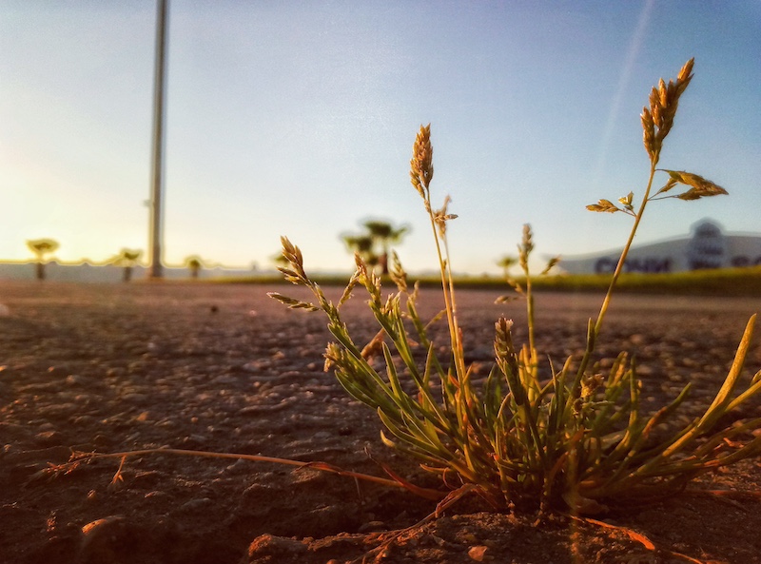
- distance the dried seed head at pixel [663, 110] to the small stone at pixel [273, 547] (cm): 12.3
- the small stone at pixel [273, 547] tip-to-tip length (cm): 1.3
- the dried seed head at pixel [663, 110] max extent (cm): 2.0
